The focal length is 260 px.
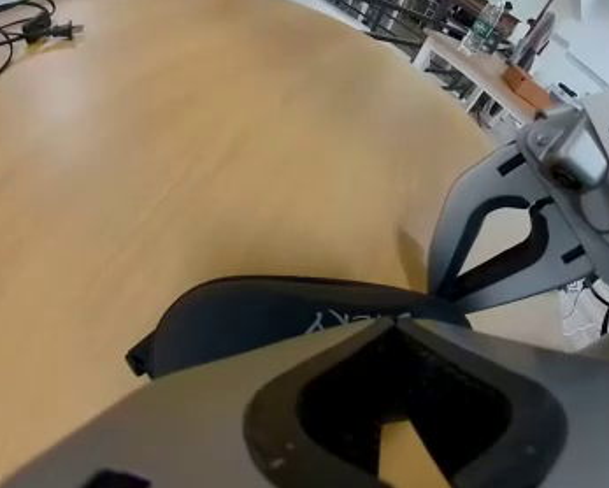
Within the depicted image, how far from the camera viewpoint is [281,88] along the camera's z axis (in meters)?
0.284

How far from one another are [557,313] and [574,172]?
9.17 inches

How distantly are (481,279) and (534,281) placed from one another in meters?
0.033

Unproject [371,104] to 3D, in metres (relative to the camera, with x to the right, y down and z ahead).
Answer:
(0.084, -0.190, 0.317)

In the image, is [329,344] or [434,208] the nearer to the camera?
[329,344]

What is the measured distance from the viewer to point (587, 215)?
8.0 centimetres

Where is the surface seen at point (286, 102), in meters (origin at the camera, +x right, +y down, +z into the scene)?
(-0.026, -0.154, 0.271)

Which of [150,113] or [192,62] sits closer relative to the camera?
[150,113]

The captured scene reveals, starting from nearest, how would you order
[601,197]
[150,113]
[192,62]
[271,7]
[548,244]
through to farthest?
[601,197] → [548,244] → [150,113] → [192,62] → [271,7]

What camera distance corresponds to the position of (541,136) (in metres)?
0.088

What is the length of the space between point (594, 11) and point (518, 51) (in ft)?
12.397

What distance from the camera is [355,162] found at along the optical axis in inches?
9.72

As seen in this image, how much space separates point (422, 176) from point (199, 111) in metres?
0.238

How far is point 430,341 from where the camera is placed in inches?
3.36

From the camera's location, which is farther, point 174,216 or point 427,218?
point 427,218

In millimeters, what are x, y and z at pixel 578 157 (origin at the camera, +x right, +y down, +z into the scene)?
(113, -32, 67)

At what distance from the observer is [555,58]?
103.84 inches

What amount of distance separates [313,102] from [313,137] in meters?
0.068

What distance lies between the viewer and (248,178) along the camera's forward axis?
20.9 centimetres

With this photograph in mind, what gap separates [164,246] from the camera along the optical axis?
0.169 meters

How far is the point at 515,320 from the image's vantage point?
7.57 inches

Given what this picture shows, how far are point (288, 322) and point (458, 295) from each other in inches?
4.18

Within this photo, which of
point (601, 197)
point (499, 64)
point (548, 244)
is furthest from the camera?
point (499, 64)
